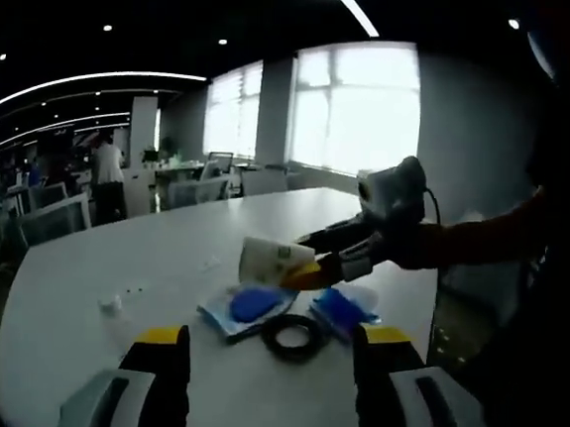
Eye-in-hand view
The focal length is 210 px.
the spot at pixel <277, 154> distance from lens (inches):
116.7
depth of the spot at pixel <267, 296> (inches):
17.0
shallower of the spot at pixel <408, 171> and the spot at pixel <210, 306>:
spot at pixel <408, 171>
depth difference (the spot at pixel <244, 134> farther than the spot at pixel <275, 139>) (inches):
20.3
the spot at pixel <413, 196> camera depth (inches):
7.3
